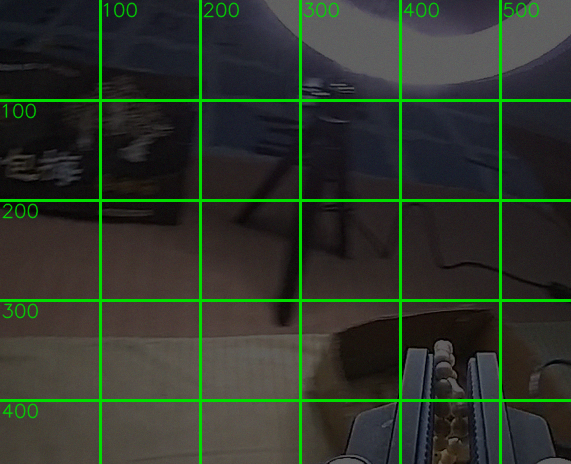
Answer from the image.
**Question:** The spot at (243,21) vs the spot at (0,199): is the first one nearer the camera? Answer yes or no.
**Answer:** no

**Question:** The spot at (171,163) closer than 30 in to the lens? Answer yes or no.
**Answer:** yes

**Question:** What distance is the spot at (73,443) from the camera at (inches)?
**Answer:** The depth is 12.9 in.

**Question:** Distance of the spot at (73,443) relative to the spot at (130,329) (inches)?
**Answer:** Somewhere around 4.4 in.

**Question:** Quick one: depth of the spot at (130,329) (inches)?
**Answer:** Estimated at 16.4 in.

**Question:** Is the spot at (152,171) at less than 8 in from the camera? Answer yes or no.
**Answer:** no

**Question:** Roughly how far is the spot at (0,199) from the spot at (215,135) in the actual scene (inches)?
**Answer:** It comes to 11.9 in.

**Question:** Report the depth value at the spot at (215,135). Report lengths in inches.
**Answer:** The spot at (215,135) sits about 27.0 in away.

